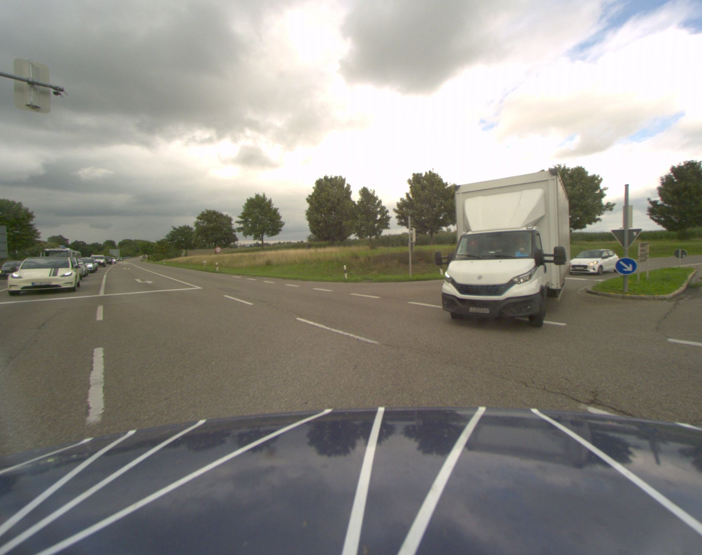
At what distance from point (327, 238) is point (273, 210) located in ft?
31.9

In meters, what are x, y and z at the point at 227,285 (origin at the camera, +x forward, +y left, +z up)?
(17.72, 6.83, -0.40)

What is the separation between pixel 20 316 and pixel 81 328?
3.53m

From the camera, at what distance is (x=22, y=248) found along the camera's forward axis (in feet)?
170

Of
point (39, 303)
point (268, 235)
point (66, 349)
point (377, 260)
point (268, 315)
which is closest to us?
point (66, 349)

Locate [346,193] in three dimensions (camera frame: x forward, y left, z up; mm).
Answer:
(49470, 579, 14023)

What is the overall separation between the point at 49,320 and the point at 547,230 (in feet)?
43.8

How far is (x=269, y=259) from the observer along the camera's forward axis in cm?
3249

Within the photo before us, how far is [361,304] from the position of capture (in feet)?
33.3

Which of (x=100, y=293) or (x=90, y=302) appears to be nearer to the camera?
(x=90, y=302)

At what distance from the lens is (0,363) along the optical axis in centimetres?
551

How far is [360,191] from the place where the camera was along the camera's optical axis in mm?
27350

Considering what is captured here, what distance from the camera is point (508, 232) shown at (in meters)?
6.92

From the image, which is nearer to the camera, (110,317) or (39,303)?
(110,317)

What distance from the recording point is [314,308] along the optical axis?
9.66 m

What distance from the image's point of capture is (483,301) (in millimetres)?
6058

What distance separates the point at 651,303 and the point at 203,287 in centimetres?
1938

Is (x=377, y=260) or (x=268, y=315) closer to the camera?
(x=268, y=315)

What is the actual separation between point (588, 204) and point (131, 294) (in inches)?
1716

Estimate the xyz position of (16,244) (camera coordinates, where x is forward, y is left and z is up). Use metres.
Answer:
(51.08, 50.58, 5.32)

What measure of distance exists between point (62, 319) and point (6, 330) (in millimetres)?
1161

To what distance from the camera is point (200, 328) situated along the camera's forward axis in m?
7.50

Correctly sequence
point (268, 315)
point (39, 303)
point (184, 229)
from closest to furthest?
point (268, 315) → point (39, 303) → point (184, 229)
